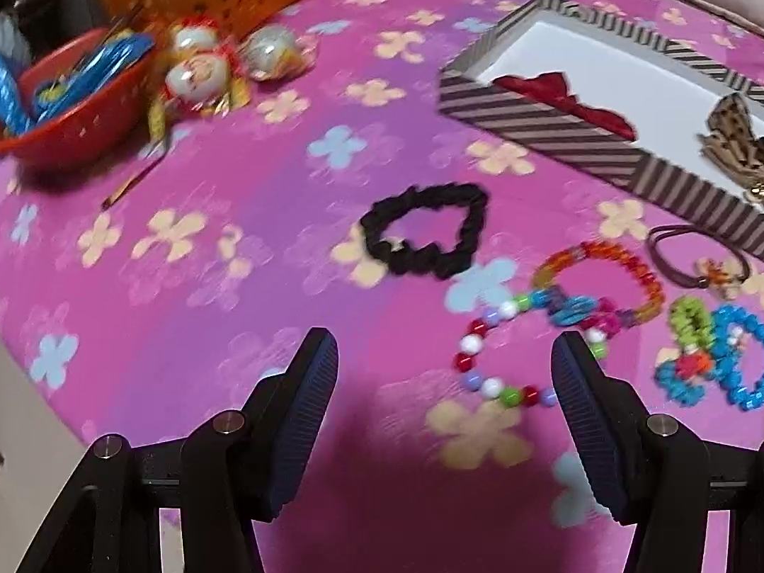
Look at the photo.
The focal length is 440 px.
Answer up or down. In the frame, which way is the black scrunchie from the striped box @ <540, 128>? -> down
Tell me the move, in the camera's own directions (left/right, up/down, forward/back), that brings the striped box @ <540, 128> to where the red bowl @ <76, 150> is. A rough figure will do. -> left by 334 mm, down by 8 mm, back by 45 mm
What horizontal direction, left or right, takes the black scrunchie to the red bow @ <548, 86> in this picture? -> right
Take the red bow as the reference point: in the frame, is the black scrunchie up or down from it? -> down
With an aperture of 50 mm, is the gripper wide enough for the black scrunchie? Reply YES or NO. -> NO
